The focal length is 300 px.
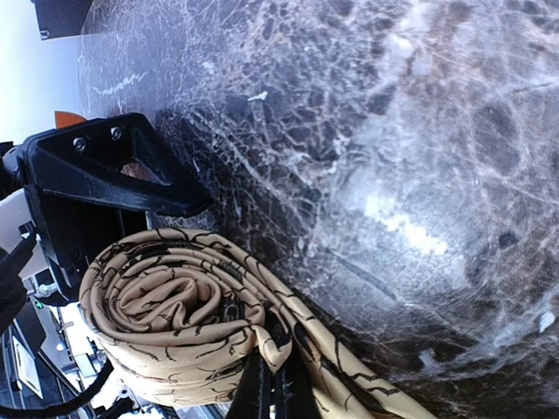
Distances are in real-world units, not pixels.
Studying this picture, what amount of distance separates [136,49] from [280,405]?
0.19m

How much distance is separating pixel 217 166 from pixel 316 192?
0.154ft

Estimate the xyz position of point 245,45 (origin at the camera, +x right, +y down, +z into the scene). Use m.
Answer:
(-0.007, -0.046, 0.075)

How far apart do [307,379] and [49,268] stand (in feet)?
0.48

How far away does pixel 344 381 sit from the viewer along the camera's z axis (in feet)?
0.23

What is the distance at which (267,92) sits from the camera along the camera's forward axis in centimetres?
7.3

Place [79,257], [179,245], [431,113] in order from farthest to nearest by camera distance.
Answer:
1. [79,257]
2. [179,245]
3. [431,113]

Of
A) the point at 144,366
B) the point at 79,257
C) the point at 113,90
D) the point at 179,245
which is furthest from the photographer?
the point at 113,90

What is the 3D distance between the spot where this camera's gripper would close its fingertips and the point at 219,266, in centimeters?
3.8

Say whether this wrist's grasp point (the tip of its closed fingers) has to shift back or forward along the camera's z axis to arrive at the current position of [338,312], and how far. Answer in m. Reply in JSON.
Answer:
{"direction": "back", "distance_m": 0.020}

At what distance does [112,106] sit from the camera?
23.3cm

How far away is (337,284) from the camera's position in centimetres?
7.1

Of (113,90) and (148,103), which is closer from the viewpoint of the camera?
(148,103)

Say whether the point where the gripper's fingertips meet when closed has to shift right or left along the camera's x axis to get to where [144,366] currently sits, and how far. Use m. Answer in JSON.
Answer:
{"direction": "left", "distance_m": 0.044}

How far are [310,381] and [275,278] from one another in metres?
0.03

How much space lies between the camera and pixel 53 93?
0.51 m

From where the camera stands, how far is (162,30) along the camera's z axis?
116 mm

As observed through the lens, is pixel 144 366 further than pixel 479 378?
Yes

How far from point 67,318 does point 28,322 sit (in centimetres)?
288.5

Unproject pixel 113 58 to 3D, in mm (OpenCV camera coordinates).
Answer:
(-132, -126, 205)

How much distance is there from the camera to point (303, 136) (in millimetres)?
68

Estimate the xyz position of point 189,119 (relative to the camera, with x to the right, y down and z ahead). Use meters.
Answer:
(-0.033, -0.036, 0.113)

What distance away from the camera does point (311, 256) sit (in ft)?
0.25

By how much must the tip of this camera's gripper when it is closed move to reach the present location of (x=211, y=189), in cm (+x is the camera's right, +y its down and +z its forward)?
(-2.3, -6.0, 1.8)

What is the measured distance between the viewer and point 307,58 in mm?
60

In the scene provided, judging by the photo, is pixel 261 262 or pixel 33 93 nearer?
pixel 261 262

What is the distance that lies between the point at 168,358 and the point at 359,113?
0.09 meters
